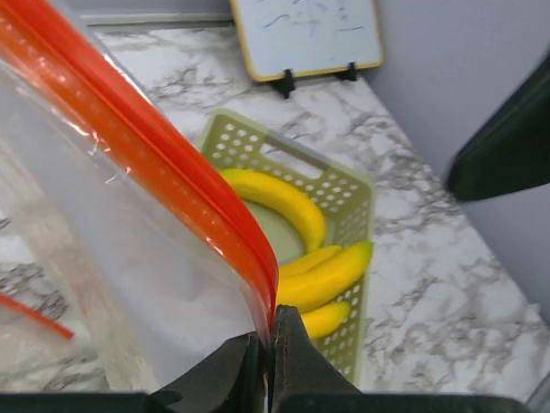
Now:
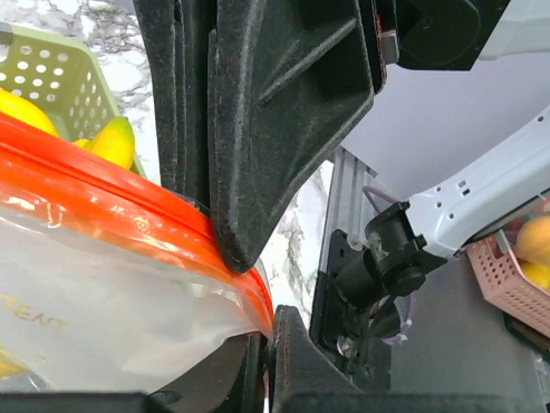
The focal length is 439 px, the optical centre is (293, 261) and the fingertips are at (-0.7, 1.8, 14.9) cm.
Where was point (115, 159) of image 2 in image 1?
[348, 269]
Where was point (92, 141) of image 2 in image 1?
[342, 250]
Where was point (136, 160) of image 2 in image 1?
[367, 274]
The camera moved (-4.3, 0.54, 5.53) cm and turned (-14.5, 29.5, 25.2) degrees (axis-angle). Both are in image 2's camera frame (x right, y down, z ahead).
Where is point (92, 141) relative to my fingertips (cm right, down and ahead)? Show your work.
Match in image 1: (342, 250)
Lens distortion: small, but the parallax is too slight for a reliable depth
Estimated depth ≈ 32.4 cm
Right of the camera ≈ -15.0 cm
Down from the camera ≈ -9.0 cm
Offset = (right, down, depth) - fingertips = (-15.0, -9.0, 32.4) - (-0.7, 1.8, 14.9) = (-14.3, -10.8, 17.5) cm
Would the fingertips close on that exact spot? no
